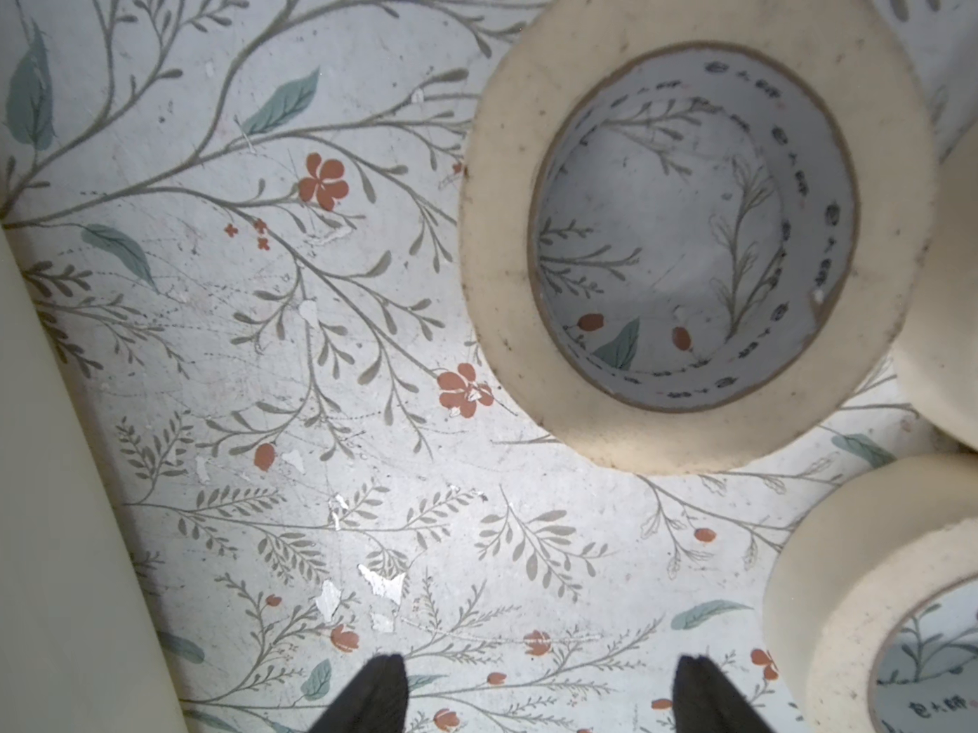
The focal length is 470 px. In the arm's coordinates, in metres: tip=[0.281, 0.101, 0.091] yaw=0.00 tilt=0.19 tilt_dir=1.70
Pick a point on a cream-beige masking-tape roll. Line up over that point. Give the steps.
Cream-beige masking-tape roll: pixel (694, 225)
Spot straight below the gripper: (553, 491)
Error right in the image ≈ 0.044 m
Error up in the image ≈ 0.088 m
Image right, in the arm's axes = (cos(yaw), sin(yaw)) = (cos(0.00), sin(0.00)) = (1.000, 0.000)
Image up, in the arm's axes = (-sin(yaw), cos(yaw)) = (0.000, 1.000)
Move = error right * image right + error up * image up = 0.044 * (1.000, 0.000) + 0.088 * (0.000, 1.000) = (0.044, 0.088) m
New position = tip + move = (0.281, 0.101) + (0.044, 0.088) = (0.325, 0.189) m
Length of the move = sqrt(0.044^2 + 0.088^2) = 0.098 m
Already lined up (within 0.02 m)? 0.098 >= 0.02, so no
